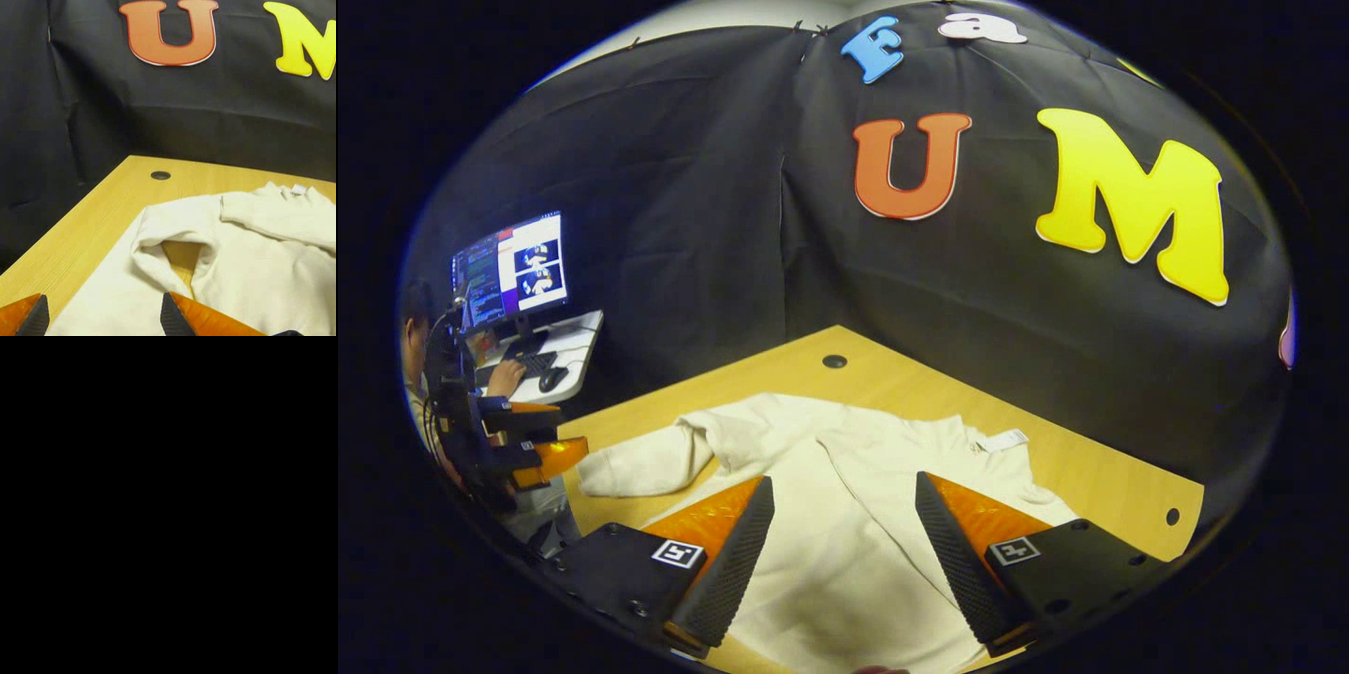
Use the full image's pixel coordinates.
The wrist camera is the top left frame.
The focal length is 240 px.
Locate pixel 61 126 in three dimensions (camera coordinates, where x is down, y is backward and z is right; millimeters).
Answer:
(-174, -741, -354)

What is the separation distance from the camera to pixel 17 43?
54.4 cm

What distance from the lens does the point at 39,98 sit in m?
0.658

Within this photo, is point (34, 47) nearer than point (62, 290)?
No

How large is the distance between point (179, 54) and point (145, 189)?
491mm

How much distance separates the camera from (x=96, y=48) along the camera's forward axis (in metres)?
0.684

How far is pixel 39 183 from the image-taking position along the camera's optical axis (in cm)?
71.4

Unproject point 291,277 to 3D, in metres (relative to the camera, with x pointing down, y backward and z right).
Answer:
(0.156, -0.266, 0.182)

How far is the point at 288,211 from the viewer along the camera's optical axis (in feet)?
1.508

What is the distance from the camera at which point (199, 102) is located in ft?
2.319

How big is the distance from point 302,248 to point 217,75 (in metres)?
0.571

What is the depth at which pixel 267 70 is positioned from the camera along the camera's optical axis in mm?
624

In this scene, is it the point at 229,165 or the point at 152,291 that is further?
the point at 229,165

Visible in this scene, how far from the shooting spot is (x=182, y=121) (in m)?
0.738

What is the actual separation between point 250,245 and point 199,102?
51.1 centimetres

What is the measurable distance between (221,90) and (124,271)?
24.50 inches

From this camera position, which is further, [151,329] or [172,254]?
[172,254]

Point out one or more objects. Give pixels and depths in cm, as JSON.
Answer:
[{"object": "light wooden table", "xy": [82, 226], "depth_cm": 39.1}, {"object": "cream garment", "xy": [268, 277], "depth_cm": 27.0}]
